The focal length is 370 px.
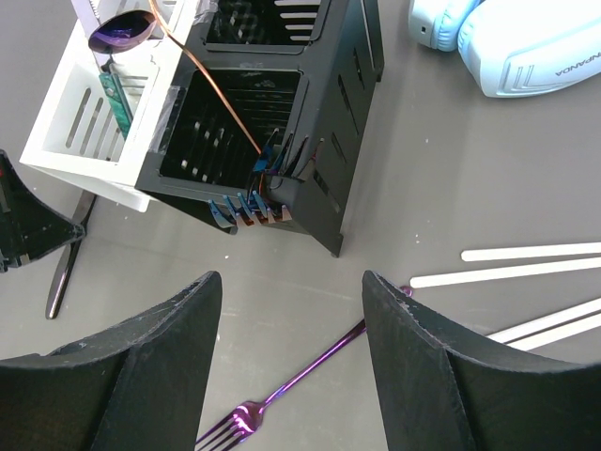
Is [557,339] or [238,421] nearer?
[557,339]

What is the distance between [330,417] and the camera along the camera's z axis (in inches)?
11.21

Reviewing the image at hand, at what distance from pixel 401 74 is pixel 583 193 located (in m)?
0.177

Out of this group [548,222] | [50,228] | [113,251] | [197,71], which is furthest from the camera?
[113,251]

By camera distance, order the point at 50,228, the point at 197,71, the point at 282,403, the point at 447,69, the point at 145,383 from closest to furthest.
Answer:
the point at 145,383, the point at 197,71, the point at 282,403, the point at 447,69, the point at 50,228

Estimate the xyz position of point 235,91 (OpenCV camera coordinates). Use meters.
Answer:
(-0.045, -0.094, 0.251)

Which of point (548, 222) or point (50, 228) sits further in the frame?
point (50, 228)

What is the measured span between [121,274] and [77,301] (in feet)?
0.194

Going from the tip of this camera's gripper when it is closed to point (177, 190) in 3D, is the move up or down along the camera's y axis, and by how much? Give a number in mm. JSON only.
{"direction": "up", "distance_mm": 43}

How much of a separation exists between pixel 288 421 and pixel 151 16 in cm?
29.8

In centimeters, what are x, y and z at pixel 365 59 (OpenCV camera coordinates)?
(4.9, -12.6, 27.2)

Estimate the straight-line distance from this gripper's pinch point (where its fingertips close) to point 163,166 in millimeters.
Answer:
126

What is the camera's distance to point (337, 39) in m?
0.210

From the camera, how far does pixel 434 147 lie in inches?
12.24

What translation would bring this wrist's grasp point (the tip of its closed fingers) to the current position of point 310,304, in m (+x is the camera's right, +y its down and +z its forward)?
(0.012, 0.044, 0.161)

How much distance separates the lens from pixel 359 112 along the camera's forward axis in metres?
0.289

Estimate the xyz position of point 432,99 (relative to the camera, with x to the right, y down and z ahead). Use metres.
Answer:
(0.116, -0.114, 0.321)

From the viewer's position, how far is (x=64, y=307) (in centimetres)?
38.4

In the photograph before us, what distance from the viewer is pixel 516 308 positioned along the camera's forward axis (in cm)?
26.6

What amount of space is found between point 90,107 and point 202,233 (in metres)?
0.141

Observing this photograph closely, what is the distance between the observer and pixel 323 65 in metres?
0.208

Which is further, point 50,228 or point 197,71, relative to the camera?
point 50,228

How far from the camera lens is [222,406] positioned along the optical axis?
12.25 inches

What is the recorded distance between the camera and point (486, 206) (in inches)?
11.33

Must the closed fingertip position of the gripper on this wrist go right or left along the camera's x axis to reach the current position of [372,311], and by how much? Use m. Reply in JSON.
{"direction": "right", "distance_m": 0.029}

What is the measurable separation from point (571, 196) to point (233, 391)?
309 millimetres

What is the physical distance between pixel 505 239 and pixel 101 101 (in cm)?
32.9
